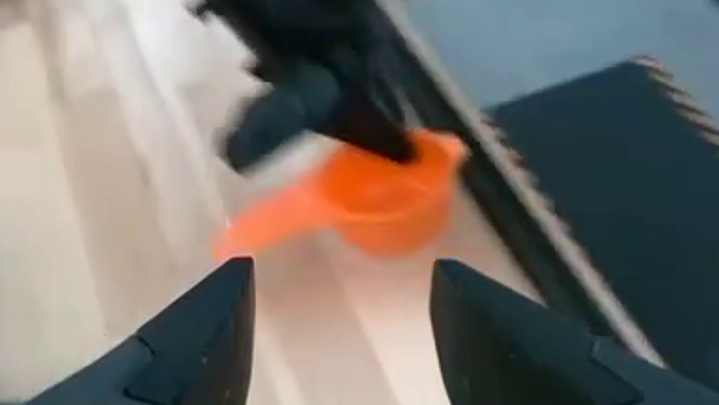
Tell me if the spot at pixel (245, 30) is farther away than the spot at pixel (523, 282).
no
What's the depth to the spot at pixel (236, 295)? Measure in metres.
It's about 0.088 m away.
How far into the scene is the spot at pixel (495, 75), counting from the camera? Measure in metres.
Roughly 1.561 m from the viewpoint.
